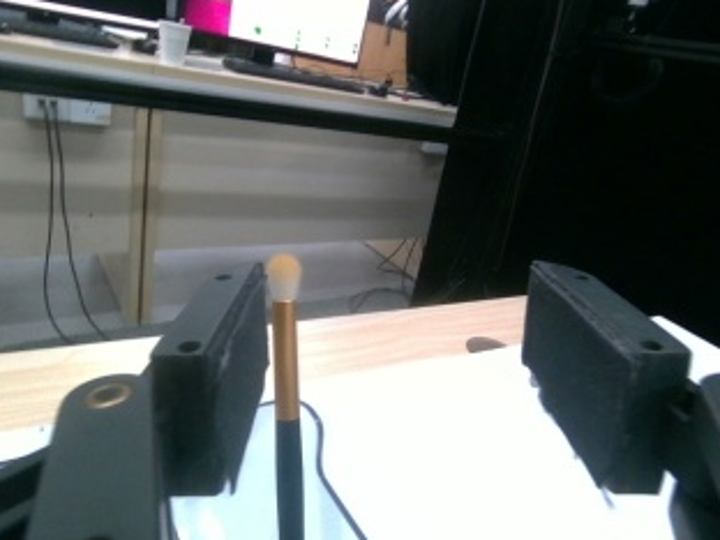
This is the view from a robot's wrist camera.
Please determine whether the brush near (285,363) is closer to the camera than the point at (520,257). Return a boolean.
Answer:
True
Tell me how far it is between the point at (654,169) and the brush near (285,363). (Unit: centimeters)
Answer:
That's roughly 135.5 cm.
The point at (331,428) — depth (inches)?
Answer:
Approximately 11.6 in.
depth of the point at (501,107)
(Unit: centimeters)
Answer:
I'd estimate 136.7 cm.
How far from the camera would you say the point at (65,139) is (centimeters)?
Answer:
The point at (65,139) sits about 113.2 cm away.
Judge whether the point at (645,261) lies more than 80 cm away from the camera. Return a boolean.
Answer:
True
